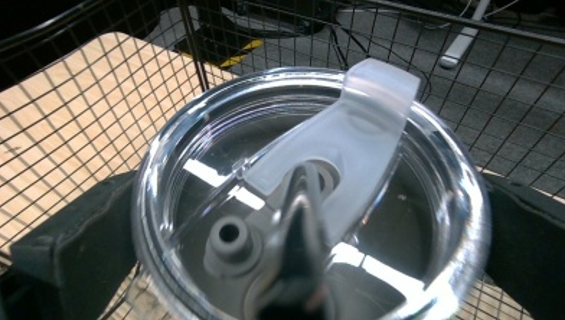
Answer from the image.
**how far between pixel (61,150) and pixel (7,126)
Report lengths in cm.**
8.0 cm

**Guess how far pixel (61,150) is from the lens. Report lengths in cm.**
32.8 cm

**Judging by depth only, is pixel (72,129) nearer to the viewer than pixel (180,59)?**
Yes

